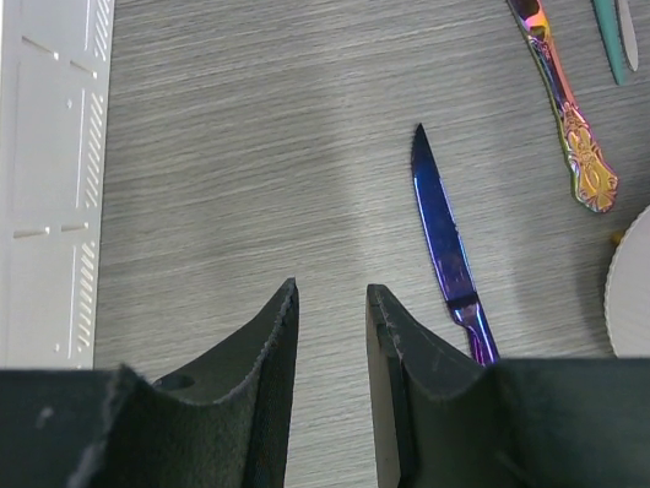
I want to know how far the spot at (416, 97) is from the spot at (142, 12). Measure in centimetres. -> 16.0
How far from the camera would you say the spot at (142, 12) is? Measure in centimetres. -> 26.8
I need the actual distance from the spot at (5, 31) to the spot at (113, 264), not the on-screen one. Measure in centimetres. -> 13.4
